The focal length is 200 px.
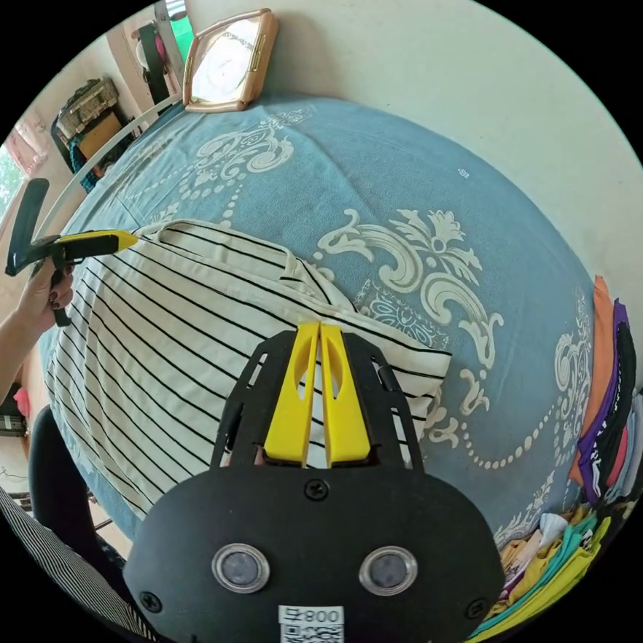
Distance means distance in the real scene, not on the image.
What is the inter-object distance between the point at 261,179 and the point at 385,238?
244mm

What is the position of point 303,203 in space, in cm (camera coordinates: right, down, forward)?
(-2.7, -18.5, 29.0)

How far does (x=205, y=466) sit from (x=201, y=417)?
2.45 inches

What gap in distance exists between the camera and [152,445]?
189 mm

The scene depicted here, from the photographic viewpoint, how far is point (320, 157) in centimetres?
31.8

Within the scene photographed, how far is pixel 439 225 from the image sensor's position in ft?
0.898

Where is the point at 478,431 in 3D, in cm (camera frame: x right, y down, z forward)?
(21.0, 14.3, 19.8)

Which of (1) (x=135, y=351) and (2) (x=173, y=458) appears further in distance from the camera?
(1) (x=135, y=351)

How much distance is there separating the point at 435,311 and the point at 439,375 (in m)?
0.085

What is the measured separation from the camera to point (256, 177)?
314 mm

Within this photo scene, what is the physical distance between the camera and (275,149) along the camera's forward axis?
335 mm

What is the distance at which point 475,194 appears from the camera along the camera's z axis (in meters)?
0.294

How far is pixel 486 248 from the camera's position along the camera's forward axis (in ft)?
0.866

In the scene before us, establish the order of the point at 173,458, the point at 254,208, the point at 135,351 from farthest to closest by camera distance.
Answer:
1. the point at 254,208
2. the point at 135,351
3. the point at 173,458

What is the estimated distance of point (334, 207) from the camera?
11.22 inches

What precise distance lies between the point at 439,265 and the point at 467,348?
4.75 inches

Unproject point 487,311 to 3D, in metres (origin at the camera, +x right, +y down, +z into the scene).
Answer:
(0.240, -0.017, 0.239)

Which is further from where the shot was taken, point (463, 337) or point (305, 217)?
point (305, 217)

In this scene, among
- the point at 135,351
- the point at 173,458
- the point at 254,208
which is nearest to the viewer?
the point at 173,458

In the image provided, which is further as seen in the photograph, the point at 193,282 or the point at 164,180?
the point at 164,180

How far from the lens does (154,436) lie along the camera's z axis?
192 millimetres

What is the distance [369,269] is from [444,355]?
140 millimetres

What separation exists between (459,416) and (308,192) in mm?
392
